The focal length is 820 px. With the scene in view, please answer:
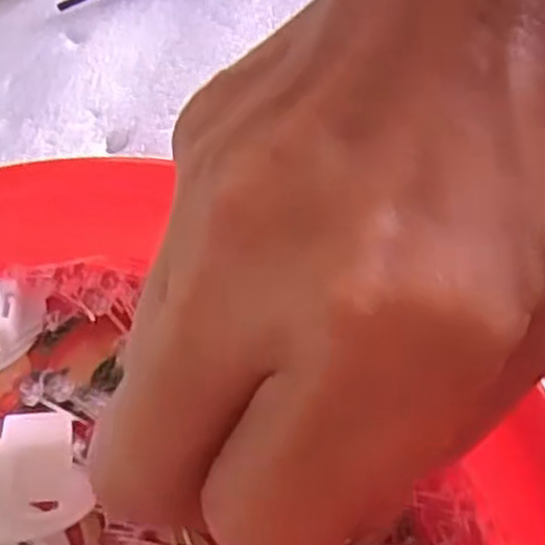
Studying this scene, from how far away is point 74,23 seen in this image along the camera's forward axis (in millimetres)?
321

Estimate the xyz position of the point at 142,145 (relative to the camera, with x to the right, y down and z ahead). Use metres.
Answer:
(-0.043, -0.042, 0.269)

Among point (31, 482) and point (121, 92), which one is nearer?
point (31, 482)

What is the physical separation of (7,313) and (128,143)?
0.260 feet

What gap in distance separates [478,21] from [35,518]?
0.125 m

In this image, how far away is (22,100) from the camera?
29.0cm

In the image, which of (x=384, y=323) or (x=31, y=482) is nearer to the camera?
(x=384, y=323)

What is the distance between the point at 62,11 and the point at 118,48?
0.129 ft

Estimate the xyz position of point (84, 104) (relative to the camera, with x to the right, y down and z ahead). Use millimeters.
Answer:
(-67, -60, 287)

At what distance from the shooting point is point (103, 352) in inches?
8.35

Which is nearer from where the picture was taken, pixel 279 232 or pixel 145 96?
pixel 279 232

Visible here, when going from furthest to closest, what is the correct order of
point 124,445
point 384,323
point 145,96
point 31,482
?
point 145,96, point 31,482, point 124,445, point 384,323

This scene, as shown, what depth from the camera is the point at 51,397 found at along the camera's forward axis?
0.670 ft

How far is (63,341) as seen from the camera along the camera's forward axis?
0.217 m

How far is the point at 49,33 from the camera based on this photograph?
0.319 meters

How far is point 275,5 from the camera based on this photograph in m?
0.313

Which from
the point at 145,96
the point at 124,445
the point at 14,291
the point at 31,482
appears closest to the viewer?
the point at 124,445

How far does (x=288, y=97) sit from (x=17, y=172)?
0.399ft

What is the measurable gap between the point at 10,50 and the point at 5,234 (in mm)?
124

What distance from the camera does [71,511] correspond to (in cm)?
17.2

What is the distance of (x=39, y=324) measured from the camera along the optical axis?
219mm

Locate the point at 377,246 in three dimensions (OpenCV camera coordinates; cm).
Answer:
(1.4, -0.3, 10.5)

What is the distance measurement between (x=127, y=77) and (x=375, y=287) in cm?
21.6
